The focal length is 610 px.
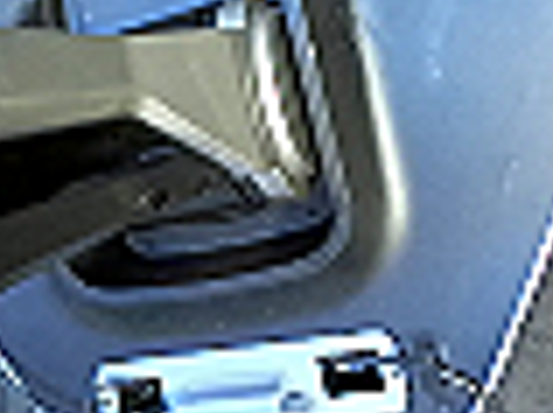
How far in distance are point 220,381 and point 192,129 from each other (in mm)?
230

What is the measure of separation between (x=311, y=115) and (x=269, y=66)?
0.181ft

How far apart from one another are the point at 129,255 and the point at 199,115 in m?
0.21

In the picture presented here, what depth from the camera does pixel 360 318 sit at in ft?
1.35

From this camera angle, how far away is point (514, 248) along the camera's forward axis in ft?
1.22

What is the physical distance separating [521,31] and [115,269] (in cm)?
32.1

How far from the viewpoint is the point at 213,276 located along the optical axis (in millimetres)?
426

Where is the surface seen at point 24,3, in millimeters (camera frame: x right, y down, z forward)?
(-194, -156, 459)

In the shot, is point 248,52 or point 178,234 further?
point 178,234

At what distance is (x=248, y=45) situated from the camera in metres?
0.32

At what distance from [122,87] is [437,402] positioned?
0.980 ft

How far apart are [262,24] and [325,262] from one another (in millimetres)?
154

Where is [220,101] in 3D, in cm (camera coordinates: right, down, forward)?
(-2.8, -5.2, 30.1)

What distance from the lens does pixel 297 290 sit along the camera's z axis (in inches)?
16.54

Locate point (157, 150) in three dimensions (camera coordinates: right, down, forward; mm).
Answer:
(-55, -26, 283)

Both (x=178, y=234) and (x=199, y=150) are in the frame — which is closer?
(x=199, y=150)

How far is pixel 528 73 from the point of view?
360 mm

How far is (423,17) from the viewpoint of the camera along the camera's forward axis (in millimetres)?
372

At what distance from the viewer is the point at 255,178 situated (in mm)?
335

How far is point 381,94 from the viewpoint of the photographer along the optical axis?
0.39 m
